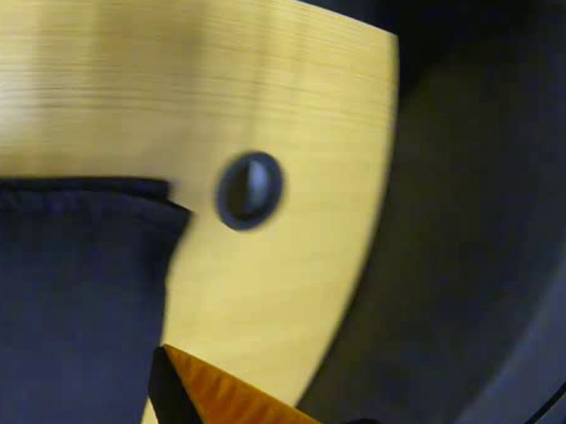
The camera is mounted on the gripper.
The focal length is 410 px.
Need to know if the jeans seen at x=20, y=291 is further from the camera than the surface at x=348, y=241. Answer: no
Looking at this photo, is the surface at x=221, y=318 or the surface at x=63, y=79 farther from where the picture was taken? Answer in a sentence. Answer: Between the surface at x=221, y=318 and the surface at x=63, y=79, the more distant from the lens is the surface at x=221, y=318.
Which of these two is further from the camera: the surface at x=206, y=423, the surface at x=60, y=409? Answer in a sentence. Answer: Between the surface at x=206, y=423 and the surface at x=60, y=409, the object deeper in the scene is the surface at x=60, y=409.
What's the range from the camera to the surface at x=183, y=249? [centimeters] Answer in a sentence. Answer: The z-distance from the camera to the surface at x=183, y=249 is 24 cm.
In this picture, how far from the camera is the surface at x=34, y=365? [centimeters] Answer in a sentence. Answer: The surface at x=34, y=365 has a depth from the camera of 20 cm.
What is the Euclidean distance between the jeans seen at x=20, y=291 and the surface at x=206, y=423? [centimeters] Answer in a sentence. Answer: As the crow flies, the jeans seen at x=20, y=291 to the surface at x=206, y=423 is 15 cm.
